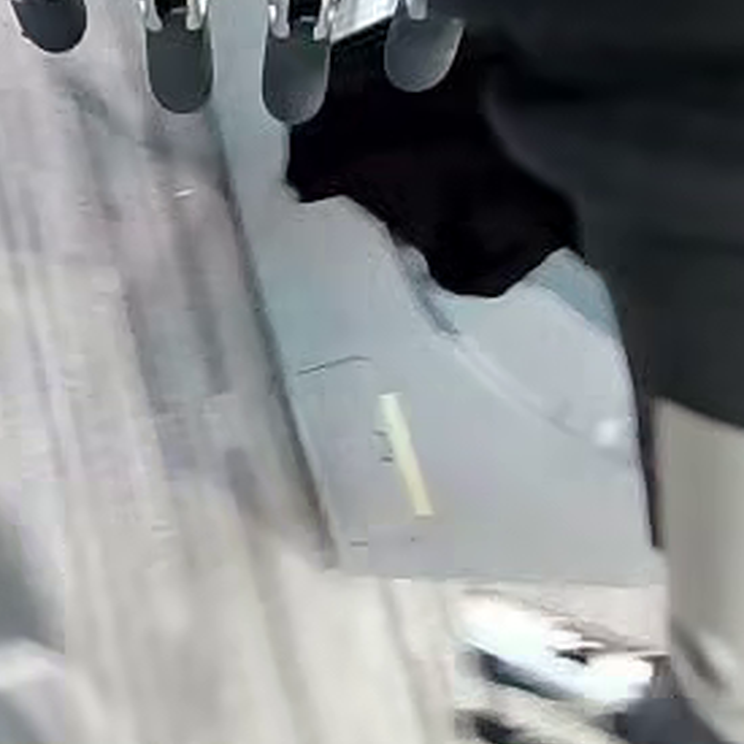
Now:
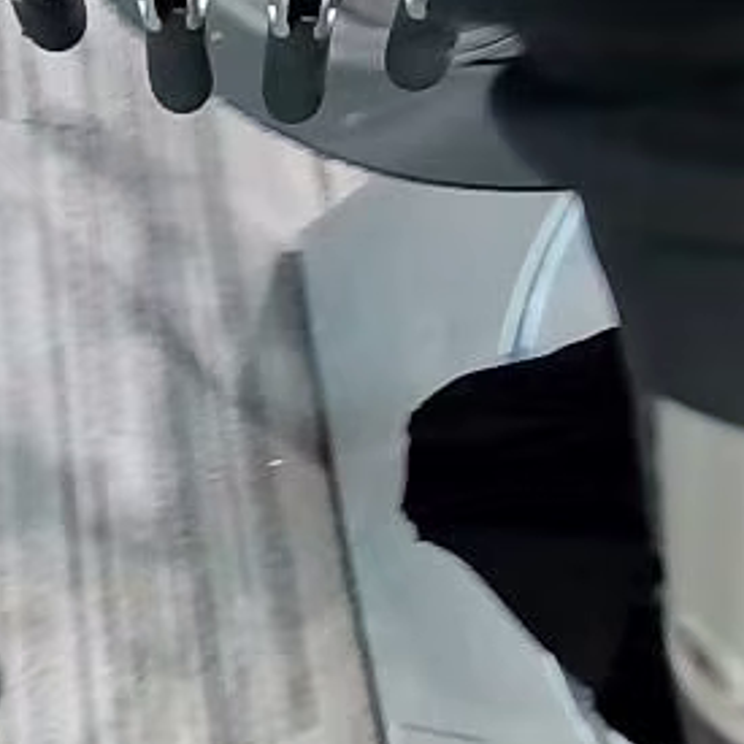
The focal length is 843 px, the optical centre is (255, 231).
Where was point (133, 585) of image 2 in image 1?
[70, 286]
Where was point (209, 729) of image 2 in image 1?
[145, 393]
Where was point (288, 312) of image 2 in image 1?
hidden
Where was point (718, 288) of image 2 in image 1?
on the gripper
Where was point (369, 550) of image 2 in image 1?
[269, 257]
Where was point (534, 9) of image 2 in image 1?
on the gripper
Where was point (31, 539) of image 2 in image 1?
out of view
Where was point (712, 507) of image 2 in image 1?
on the gripper
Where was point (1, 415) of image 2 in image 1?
out of view
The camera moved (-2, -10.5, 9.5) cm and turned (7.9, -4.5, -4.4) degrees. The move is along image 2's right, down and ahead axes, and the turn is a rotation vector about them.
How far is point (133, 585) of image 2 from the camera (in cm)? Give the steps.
Match in image 1: (70, 286)
Lens distortion: small
Without the rotation = (70, 286) rotated by (-7.9, 4.5, 4.4) degrees = (128, 391)
Parallax in y = 391 - 585 = -194 px
Pixels from centre = 391 - 231 = 160 px
Depth = (focal length * move down - pixels from centre * move ahead) / parallax = (843 * (-10.5) - 160 * 9.5) / (-194) = (-8851.5 - 1520) / (-194) = -10371.5 / (-194) = 53.5 cm
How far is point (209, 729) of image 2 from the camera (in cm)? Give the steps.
Match in image 1: (145, 393)
Lens distortion: small
Without the rotation = (145, 393) rotated by (-7.9, 4.5, 4.4) degrees = (192, 509)
Parallax in y = 509 - 729 = -220 px
Pixels from centre = 509 - 231 = 278 px
Depth = (focal length * move down - pixels from centre * move ahead) / parallax = (843 * (-10.5) - 278 * 9.5) / (-220) = (-8851.5 - 2641) / (-220) = -11492.5 / (-220) = 52.2 cm
